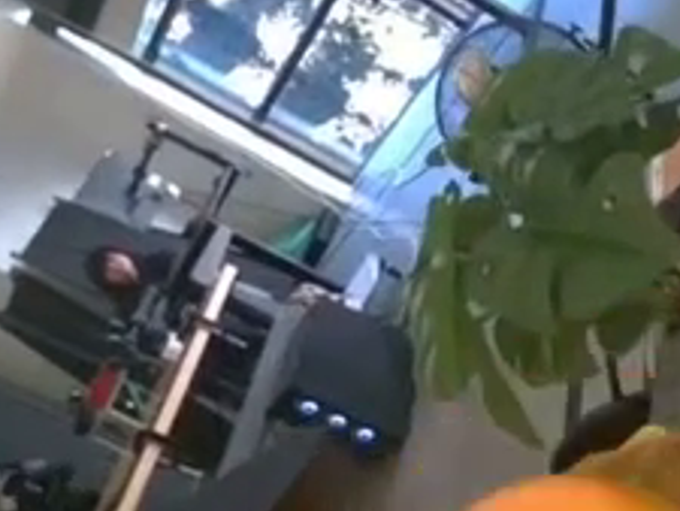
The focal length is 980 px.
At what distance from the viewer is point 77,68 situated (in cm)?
513.7

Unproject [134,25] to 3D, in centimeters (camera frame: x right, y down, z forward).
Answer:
(-100.1, -114.1, 513.5)

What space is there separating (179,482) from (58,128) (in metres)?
1.972

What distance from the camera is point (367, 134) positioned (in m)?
5.077

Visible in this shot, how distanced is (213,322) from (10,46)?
6.676 ft

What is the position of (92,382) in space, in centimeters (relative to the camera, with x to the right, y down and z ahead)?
(-92.3, 48.6, 385.7)

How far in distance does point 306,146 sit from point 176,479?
205.2 centimetres

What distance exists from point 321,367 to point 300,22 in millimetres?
1889

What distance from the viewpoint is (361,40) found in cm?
475.4

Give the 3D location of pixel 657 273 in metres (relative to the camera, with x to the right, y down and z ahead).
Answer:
(0.126, 0.007, 0.375)

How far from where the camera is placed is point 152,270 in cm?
400.9

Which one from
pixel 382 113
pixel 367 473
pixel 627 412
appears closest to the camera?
pixel 627 412

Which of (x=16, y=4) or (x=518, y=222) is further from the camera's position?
(x=16, y=4)

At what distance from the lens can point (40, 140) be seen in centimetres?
485.2

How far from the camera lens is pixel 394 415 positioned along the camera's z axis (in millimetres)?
3777

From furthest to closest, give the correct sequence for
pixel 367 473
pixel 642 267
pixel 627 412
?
1. pixel 367 473
2. pixel 627 412
3. pixel 642 267

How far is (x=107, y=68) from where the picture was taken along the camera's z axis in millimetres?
5189

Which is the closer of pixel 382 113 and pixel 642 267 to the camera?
pixel 642 267

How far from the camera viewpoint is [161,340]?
3844 mm

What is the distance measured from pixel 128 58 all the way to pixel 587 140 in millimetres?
5070

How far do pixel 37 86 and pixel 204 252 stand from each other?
1474 mm

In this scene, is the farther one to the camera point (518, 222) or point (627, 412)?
point (627, 412)

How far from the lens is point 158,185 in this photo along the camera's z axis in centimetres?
441.7
